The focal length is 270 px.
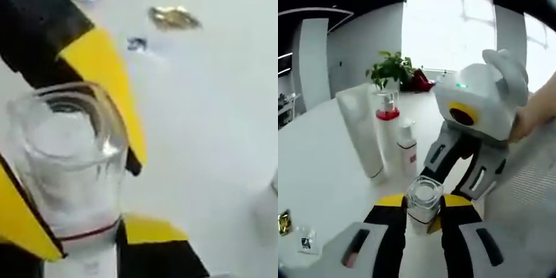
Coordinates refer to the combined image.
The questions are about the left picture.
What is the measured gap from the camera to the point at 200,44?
0.317 meters

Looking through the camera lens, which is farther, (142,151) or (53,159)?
(142,151)

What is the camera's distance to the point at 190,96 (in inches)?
10.06

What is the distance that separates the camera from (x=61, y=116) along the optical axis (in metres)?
0.066

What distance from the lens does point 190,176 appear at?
201mm

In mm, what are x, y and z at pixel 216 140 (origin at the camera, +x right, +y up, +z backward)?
(65, -3, -224)

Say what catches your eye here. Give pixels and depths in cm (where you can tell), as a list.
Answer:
- gold packet (174, 17): 36.0 cm
- small clear glass jar (66, 153)

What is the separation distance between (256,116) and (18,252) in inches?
9.12

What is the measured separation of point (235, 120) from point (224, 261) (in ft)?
0.417

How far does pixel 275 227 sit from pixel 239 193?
4.0 centimetres

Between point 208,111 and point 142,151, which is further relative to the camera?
point 208,111

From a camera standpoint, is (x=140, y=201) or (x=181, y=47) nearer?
(x=140, y=201)

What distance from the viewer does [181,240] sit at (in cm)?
9.3

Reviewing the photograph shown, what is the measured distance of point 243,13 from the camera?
0.394 meters

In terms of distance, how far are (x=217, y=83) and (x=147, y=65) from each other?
0.250 ft

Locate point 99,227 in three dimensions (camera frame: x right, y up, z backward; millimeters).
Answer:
(-12, -30, -87)

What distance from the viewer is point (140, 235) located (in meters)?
0.095

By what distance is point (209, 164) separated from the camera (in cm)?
20.9
